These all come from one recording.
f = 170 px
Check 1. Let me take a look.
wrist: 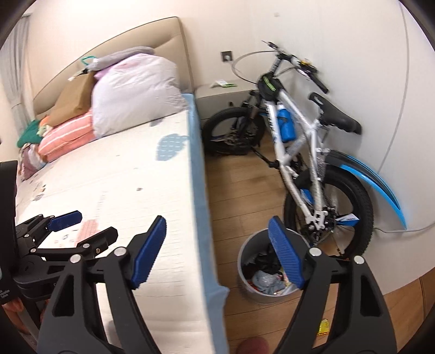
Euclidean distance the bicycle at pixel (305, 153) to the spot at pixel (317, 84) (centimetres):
30.3
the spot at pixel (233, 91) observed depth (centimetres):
99.6
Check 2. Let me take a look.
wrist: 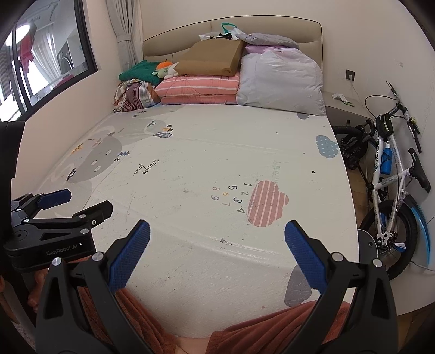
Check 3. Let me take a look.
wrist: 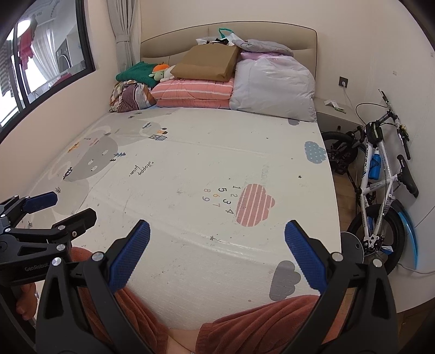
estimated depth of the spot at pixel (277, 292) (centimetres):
30.3
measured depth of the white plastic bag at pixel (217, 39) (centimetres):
98.1
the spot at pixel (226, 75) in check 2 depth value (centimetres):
85.5
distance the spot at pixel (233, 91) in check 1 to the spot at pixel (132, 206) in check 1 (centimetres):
94.6
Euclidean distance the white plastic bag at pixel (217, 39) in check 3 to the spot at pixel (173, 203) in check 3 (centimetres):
123.2
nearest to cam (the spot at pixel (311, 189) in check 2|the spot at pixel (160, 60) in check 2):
spot at pixel (311, 189) in check 2
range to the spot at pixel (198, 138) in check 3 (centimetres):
76.9
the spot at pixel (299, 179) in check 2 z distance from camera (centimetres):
49.0
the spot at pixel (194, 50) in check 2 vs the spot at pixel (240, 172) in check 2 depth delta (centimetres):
38.4
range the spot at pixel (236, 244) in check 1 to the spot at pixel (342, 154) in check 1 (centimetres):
60.0
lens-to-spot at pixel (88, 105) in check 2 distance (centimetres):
106.8
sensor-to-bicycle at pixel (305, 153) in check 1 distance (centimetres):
65.3
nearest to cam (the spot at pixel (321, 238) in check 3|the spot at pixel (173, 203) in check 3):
spot at pixel (321, 238) in check 3
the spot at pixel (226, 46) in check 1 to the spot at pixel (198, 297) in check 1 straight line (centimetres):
146.7
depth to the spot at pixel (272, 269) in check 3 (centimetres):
34.4
